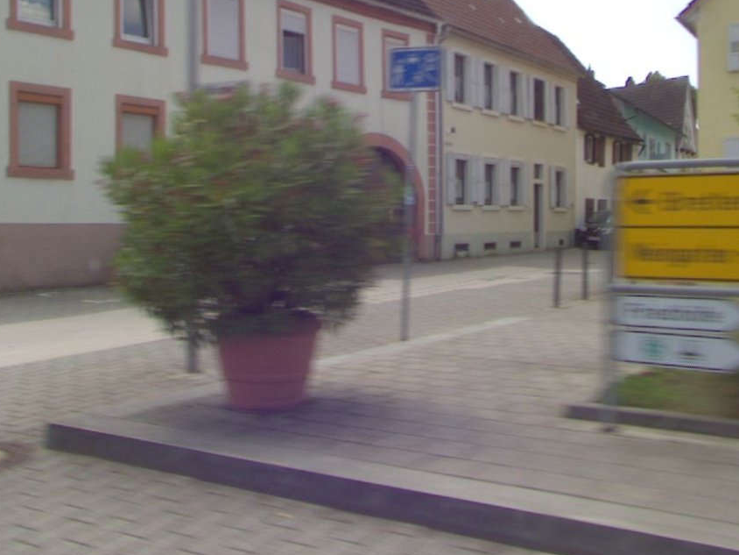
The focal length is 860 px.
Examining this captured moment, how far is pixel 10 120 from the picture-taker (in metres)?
15.7

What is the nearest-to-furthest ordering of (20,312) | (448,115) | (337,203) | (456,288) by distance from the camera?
(337,203), (20,312), (456,288), (448,115)

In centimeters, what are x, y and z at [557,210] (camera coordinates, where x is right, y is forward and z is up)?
(732, 3347, 251)

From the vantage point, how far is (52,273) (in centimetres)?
1658

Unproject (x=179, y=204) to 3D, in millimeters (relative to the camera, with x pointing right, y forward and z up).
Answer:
(-1113, 5021, 413)

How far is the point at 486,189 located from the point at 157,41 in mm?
13809

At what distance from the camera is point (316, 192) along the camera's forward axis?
5.27 meters

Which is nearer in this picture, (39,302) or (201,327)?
(201,327)

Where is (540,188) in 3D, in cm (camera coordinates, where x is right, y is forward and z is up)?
(649, 3248, 325)

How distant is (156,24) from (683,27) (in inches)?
582

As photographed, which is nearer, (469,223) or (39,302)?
(39,302)

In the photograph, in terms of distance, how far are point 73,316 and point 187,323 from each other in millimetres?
8102

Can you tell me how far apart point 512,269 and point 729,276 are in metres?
18.9

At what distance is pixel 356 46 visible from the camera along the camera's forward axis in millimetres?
22964

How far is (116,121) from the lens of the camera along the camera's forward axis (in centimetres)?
1740

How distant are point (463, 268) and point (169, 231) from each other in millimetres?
18712

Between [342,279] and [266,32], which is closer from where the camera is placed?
[342,279]

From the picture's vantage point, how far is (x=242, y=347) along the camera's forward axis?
18.2 ft

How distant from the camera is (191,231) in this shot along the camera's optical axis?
16.8 feet

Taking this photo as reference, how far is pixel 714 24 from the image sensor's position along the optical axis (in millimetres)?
23059

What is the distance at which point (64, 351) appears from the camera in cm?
948

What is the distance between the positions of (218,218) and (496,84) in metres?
25.1

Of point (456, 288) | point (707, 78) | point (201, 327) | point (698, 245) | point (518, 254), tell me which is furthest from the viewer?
point (518, 254)
